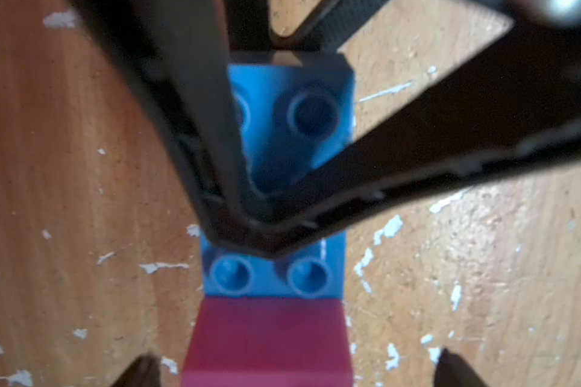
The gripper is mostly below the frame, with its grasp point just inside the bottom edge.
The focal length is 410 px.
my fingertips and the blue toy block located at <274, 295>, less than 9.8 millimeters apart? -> No.
